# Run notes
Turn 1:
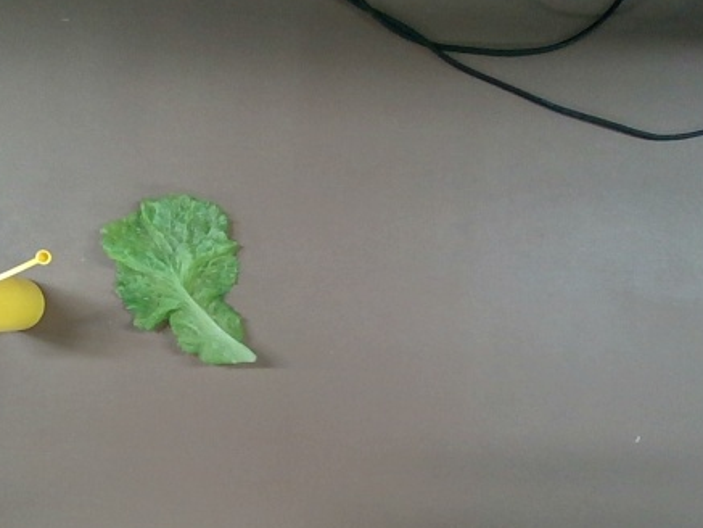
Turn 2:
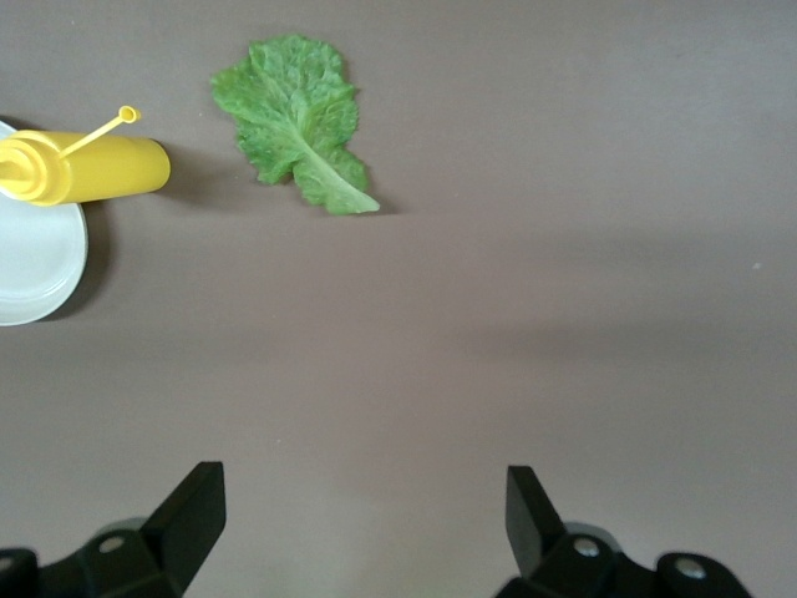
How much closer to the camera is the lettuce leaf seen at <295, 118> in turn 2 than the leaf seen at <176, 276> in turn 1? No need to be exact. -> 0.13 metres
